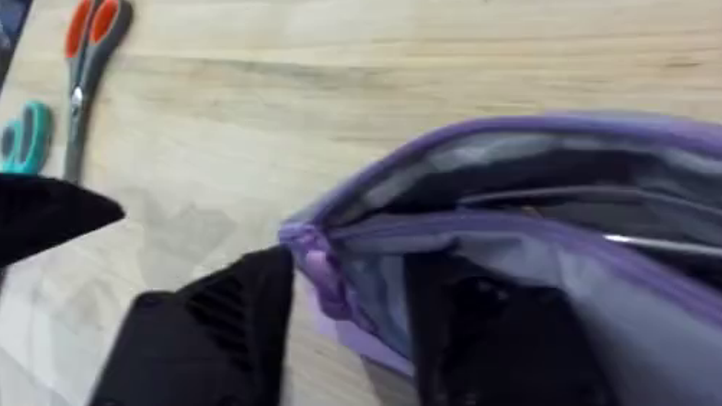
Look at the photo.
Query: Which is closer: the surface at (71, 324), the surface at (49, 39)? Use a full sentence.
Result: Comparing the surface at (71, 324) with the surface at (49, 39), the nearer to the camera is the surface at (71, 324).
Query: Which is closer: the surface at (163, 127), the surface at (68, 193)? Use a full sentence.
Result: Comparing the surface at (163, 127) with the surface at (68, 193), the nearer to the camera is the surface at (68, 193).
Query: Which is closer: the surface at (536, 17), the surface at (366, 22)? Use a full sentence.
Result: Comparing the surface at (536, 17) with the surface at (366, 22), the nearer to the camera is the surface at (536, 17).
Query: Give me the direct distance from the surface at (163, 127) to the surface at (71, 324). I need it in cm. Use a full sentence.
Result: Measured in 3D, the distance from the surface at (163, 127) to the surface at (71, 324) is 17.2 cm.
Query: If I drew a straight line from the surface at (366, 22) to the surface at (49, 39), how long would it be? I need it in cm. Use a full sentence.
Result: The segment joining the surface at (366, 22) and the surface at (49, 39) has a length of 39.2 cm.
